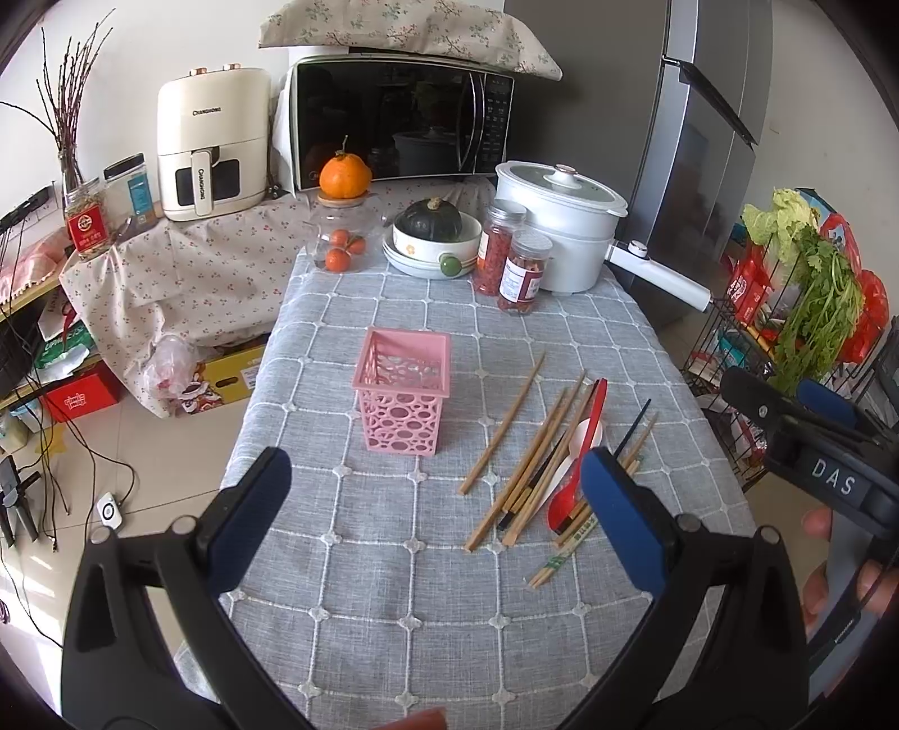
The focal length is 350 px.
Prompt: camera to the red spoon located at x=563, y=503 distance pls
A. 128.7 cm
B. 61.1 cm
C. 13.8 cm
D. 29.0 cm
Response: D. 29.0 cm

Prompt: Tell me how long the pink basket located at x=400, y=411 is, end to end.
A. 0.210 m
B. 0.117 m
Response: B. 0.117 m

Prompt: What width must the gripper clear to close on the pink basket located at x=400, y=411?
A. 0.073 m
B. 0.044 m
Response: A. 0.073 m

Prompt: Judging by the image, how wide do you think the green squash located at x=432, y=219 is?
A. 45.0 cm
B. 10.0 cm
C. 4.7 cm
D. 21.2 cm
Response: B. 10.0 cm

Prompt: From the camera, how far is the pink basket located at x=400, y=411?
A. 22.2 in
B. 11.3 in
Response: B. 11.3 in

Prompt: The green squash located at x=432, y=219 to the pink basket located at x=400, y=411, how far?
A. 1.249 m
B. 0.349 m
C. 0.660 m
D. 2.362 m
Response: B. 0.349 m

